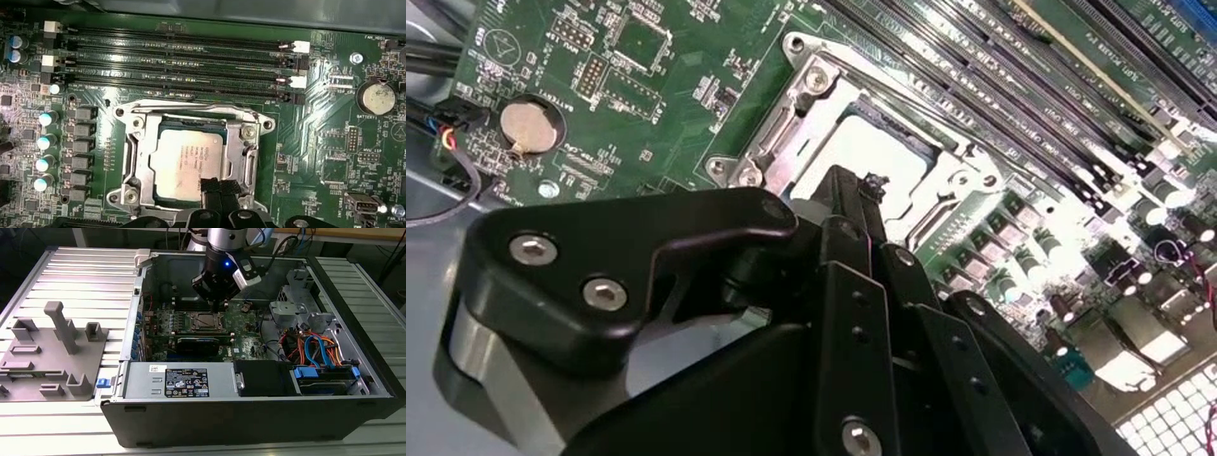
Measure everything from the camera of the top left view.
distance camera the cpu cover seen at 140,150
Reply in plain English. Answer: In camera coordinates, the cpu cover seen at 140,150 has a depth of 198 mm.
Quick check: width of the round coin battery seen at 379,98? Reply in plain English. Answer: For the round coin battery seen at 379,98, the width is 24 mm.
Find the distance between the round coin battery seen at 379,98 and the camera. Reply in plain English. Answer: From where the picture was taken, the round coin battery seen at 379,98 is about 195 mm away.
